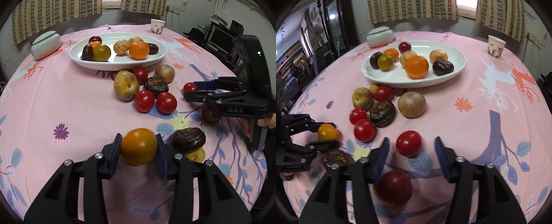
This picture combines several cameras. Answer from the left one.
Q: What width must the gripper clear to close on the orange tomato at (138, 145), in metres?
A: 0.037 m
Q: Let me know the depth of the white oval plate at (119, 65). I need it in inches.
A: 6.3 in
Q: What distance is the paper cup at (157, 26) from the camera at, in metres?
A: 0.377 m
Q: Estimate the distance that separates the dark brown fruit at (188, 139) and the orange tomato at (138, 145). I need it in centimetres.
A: 5.3 cm
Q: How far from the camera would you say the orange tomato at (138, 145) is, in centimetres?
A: 9.1 cm
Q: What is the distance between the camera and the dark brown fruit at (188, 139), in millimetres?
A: 98 mm
